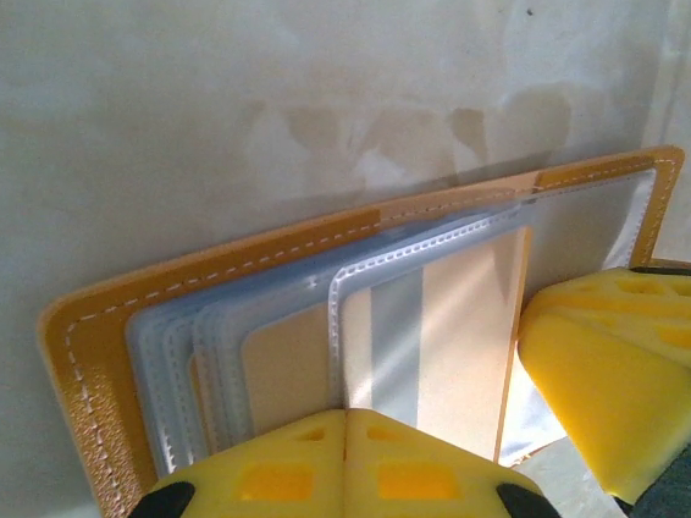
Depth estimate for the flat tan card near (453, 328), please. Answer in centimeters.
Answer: The depth is 10cm.
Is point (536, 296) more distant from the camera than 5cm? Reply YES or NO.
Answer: YES
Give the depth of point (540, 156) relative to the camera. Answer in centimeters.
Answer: Approximately 12cm.
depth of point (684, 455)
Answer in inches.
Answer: It's about 4in away.
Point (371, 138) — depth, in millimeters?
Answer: It's roughly 87mm from the lens.
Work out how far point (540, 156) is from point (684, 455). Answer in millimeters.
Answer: Around 68mm.
